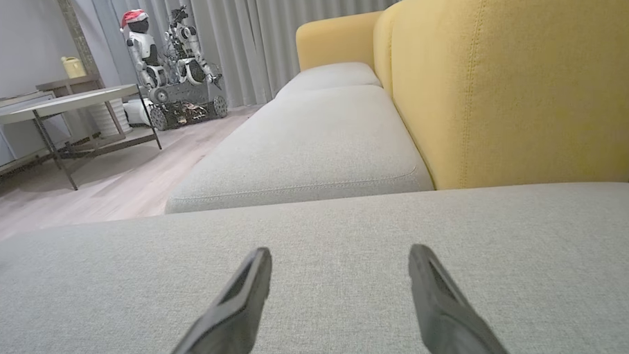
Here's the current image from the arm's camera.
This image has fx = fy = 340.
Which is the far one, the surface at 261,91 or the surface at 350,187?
the surface at 261,91
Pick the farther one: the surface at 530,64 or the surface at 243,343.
the surface at 530,64
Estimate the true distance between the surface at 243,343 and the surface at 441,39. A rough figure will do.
65 cm
